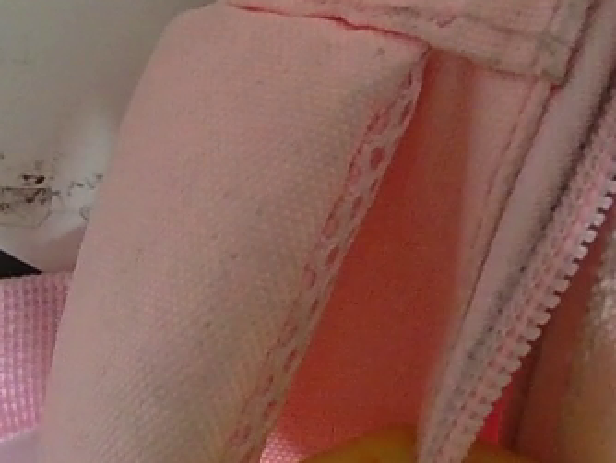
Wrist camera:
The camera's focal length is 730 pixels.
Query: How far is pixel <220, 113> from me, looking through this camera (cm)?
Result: The distance from the camera to pixel <220, 113> is 8.1 centimeters.
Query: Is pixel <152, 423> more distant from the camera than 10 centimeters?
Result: no
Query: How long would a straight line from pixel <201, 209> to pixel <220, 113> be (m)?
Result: Measured point to point, pixel <201, 209> and pixel <220, 113> are 0.011 meters apart.
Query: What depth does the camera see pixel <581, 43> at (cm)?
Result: In this image, the depth of pixel <581, 43> is roughly 6.6 centimeters.
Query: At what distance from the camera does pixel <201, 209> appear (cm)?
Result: Along the camera's viewing axis, pixel <201, 209> is 7.8 centimeters out.
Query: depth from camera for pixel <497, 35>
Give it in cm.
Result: Pixel <497, 35> has a depth from the camera of 6.9 centimeters.
